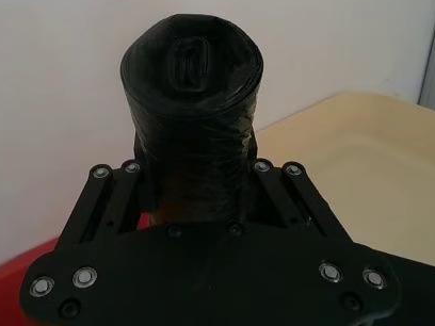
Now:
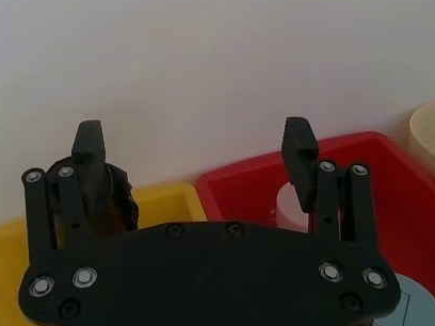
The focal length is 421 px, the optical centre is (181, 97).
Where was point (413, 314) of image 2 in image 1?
out of view
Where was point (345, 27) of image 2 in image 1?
[101, 116]
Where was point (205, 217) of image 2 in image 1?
out of view
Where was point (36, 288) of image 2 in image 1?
on the gripper
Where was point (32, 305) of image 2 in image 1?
on the gripper
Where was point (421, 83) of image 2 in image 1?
hidden
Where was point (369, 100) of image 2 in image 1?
hidden
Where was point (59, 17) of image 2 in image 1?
out of view
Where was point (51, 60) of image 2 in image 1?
out of view
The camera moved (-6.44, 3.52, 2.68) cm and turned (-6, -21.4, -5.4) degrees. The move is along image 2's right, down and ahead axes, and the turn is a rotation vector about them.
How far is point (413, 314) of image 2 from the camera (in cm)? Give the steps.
Match in image 1: out of view, so can't triangulate
Depth by eye ≈ 22.3 cm
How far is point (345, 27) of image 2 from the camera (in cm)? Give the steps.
Match in image 1: (101, 116)
Lens distortion: small
Corrected for the turn = (101, 116) rotated by (6, 21.4, 5.4) degrees = (261, 71)
Shift in x = 261 − 345 = -84 px
Pixels from centre = 261 − 181 = 80 px
Depth = (focal length × move right − pixels from centre × move ahead) / shift = (421 × (-6.44) − 80 × 2.68) / (-84) = (-2711.24 − 214.4) / (-84) = -2925.64 / (-84) = 34.8 cm
